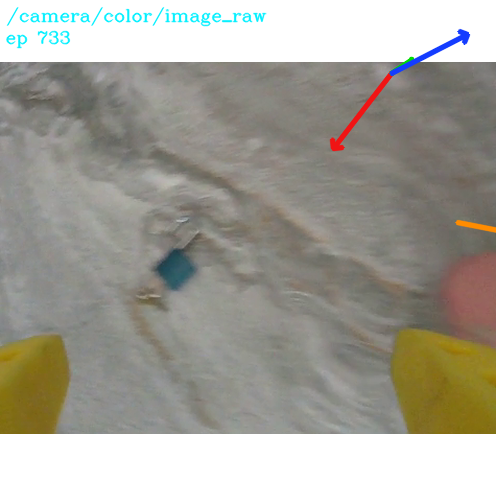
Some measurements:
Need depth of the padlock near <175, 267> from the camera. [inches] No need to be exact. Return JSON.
{"value_in": 12}
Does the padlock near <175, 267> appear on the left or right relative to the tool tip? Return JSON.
{"value": "left"}
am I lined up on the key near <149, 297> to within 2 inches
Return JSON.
{"value": false}
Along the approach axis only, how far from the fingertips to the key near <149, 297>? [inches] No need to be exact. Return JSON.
{"value_in": 7}
